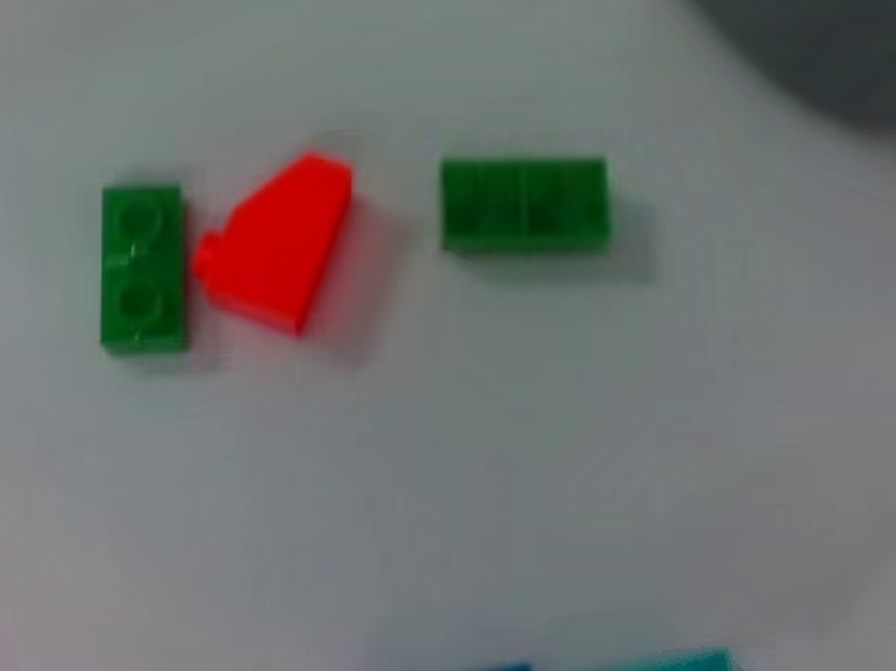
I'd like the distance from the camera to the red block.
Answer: 21.7 centimeters
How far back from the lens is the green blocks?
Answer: 22.3 centimeters
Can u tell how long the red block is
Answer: 3.4 centimeters
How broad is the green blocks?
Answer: 1.6 centimeters
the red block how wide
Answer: 2.2 centimeters
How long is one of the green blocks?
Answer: 3.3 centimeters
